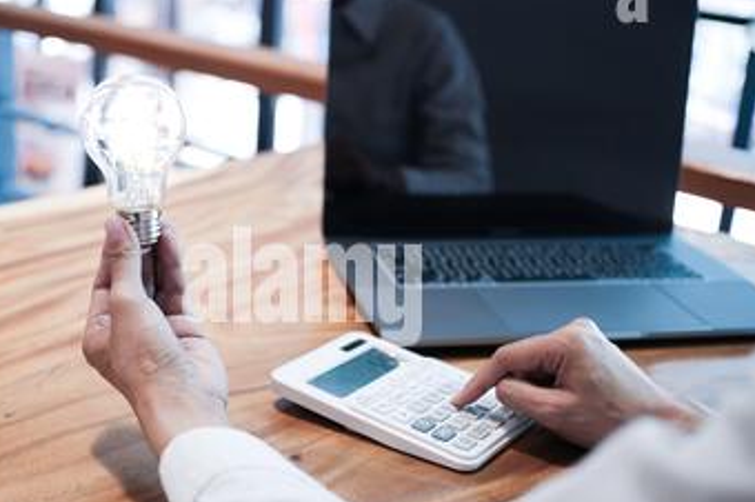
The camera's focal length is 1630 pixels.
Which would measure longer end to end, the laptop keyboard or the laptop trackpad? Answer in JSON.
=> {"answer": "laptop keyboard"}
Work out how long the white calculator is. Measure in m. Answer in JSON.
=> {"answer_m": 0.16}
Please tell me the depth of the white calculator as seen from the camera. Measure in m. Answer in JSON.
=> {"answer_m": 1.08}
